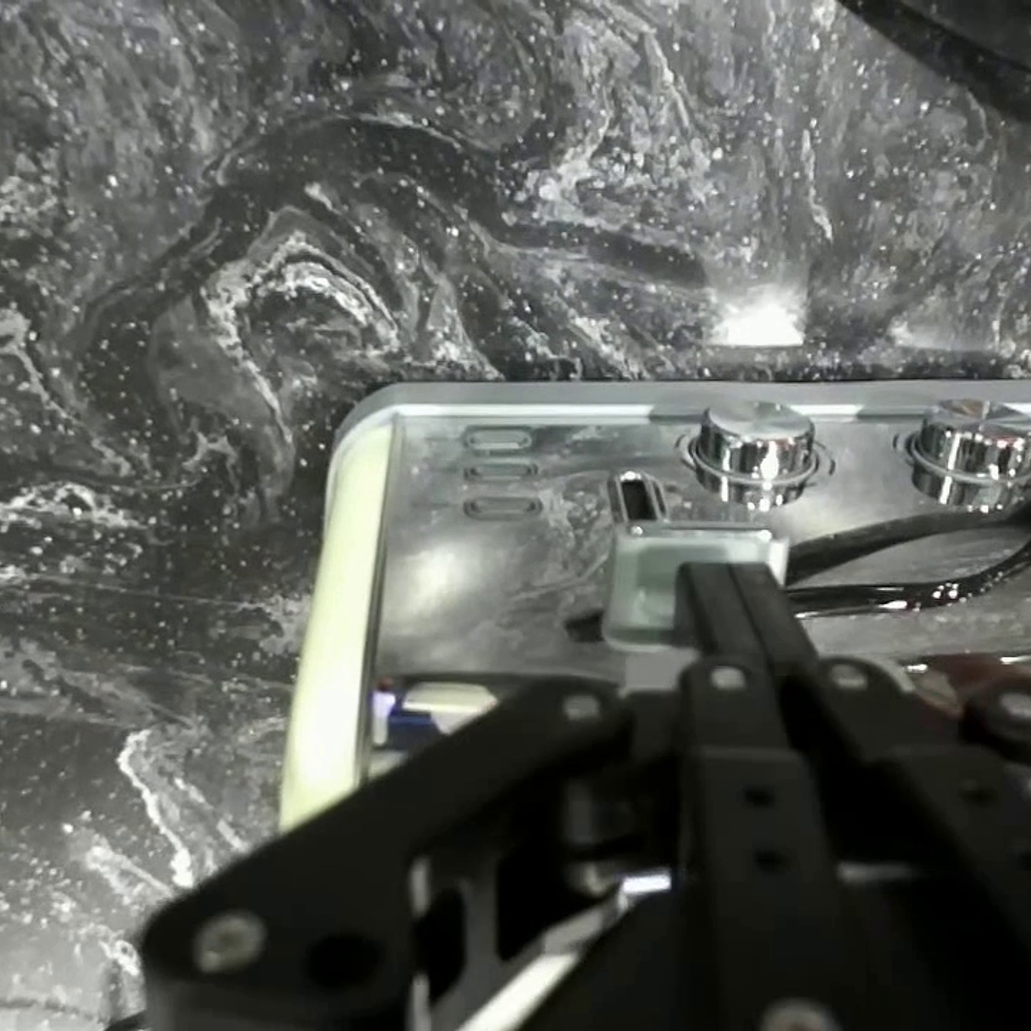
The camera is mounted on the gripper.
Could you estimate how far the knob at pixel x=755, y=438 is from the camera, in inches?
around 10.1 in
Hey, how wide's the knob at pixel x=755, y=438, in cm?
around 3.1 cm
